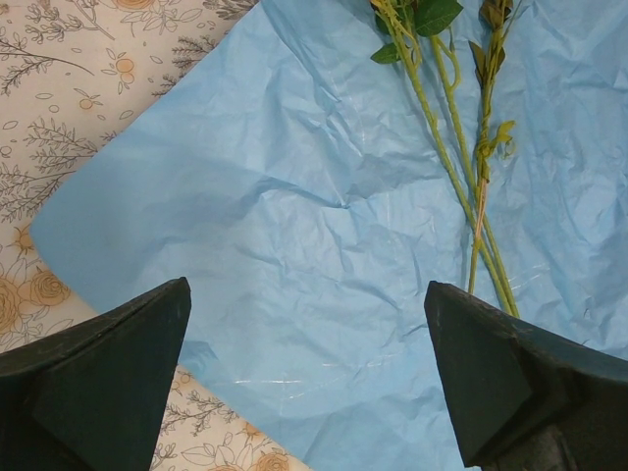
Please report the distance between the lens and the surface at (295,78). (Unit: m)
Somewhere near 0.331 m.
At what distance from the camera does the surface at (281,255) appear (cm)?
It's roughly 33.0 cm from the lens.
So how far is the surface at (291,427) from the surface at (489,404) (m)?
Around 0.261 m.
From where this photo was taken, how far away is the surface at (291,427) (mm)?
The depth is 327 mm.
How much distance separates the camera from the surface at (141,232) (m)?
Approximately 0.297 m.
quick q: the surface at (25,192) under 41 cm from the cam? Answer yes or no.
yes
